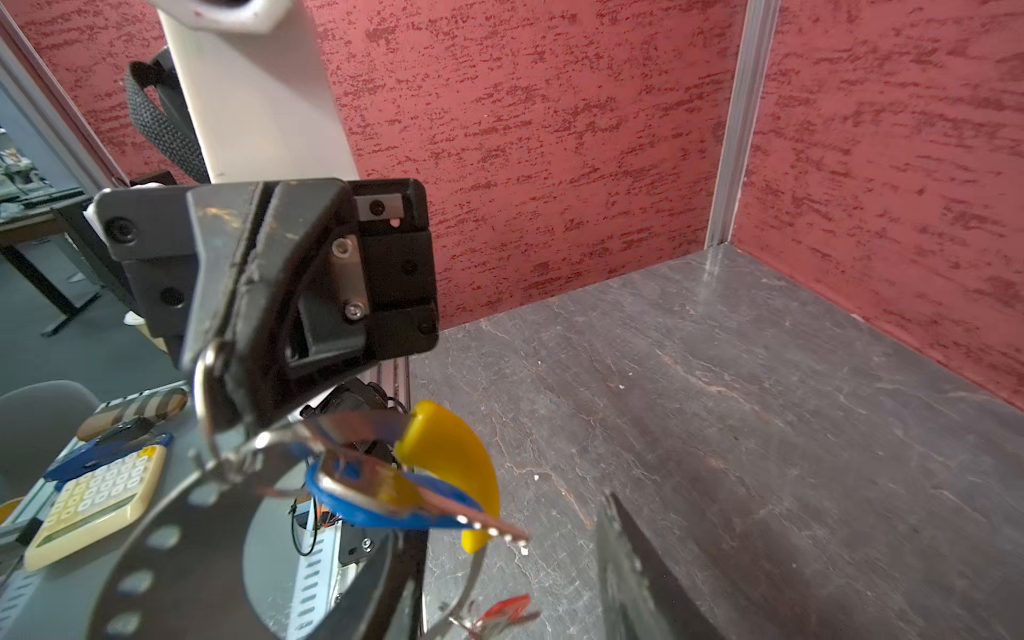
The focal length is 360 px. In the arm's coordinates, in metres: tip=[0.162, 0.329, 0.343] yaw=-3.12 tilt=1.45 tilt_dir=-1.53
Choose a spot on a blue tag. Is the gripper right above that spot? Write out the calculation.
Blue tag: at (388, 513)
Where the gripper would land: (501, 515)
Error right in the picture: about -0.018 m
Error up in the picture: about -0.013 m
Picture right, in the arm's axes = (cos(yaw), sin(yaw)) = (cos(-3.12), sin(-3.12)) = (-1.000, -0.022)
Picture up, in the arm's axes = (-sin(yaw), cos(yaw)) = (0.022, -1.000)
Move = error right * picture right + error up * picture up = -0.018 * (-1.000, -0.022) + (-0.013) * (0.022, -1.000) = (0.018, 0.013) m
New position = tip + move = (0.162, 0.329) + (0.018, 0.013) = (0.180, 0.342) m
Length of the move = sqrt(0.018^2 + 0.013^2) = 0.022 m
Lined up (within 0.02 m)? 0.022 >= 0.02, so no
